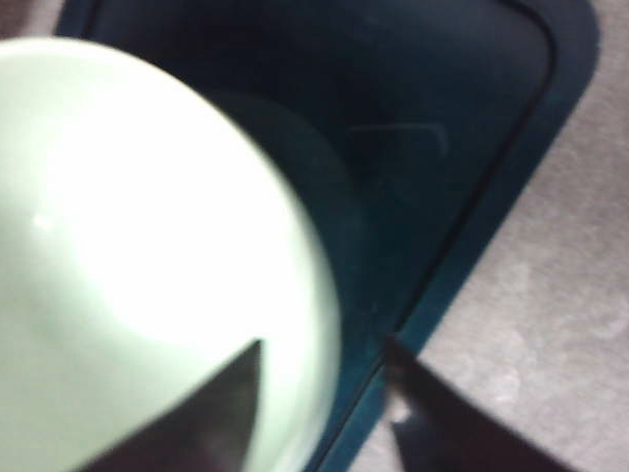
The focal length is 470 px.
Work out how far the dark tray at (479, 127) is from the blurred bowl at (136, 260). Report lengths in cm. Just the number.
11.7
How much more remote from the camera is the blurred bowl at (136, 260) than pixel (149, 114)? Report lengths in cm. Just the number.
3.7
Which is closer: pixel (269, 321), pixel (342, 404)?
pixel (269, 321)
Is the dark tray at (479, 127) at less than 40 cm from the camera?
yes
